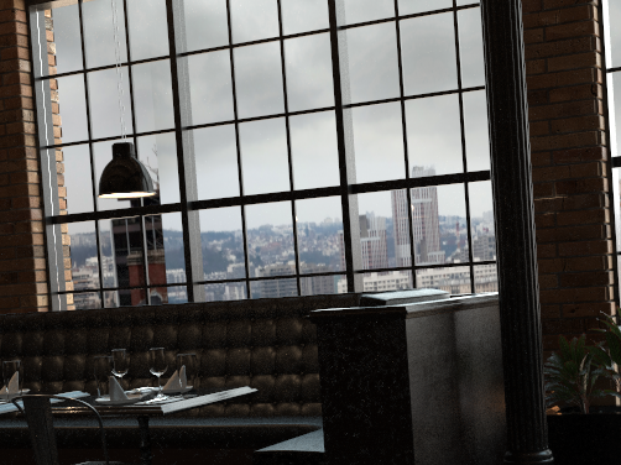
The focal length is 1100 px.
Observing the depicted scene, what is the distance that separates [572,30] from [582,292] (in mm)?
1509

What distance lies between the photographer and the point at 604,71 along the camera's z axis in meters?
6.36

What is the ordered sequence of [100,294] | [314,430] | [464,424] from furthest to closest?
[100,294] → [314,430] → [464,424]

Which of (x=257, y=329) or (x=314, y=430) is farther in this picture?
(x=257, y=329)

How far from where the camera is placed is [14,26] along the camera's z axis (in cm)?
821

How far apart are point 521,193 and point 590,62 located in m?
1.36

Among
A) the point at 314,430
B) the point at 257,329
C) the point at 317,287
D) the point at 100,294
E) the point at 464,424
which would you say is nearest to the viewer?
the point at 464,424

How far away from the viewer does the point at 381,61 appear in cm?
710

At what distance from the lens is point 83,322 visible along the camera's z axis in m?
7.46

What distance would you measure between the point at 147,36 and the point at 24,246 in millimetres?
1771

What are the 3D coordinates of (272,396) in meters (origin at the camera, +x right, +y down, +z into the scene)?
(-0.23, 1.00, 6.68)

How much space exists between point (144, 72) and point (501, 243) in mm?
3538

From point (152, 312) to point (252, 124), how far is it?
1436mm

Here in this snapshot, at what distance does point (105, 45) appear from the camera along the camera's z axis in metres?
8.09

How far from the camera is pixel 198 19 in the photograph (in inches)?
305

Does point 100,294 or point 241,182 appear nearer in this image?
point 241,182

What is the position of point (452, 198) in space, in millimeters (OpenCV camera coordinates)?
(889, -213, 6865)

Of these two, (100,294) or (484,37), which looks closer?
(484,37)

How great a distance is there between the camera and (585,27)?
6287mm

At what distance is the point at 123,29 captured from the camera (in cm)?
803

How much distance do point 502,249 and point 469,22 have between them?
2.03m

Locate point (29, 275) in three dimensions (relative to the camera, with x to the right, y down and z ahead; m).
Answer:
(-2.03, 0.32, 8.14)

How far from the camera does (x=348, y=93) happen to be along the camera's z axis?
721 centimetres
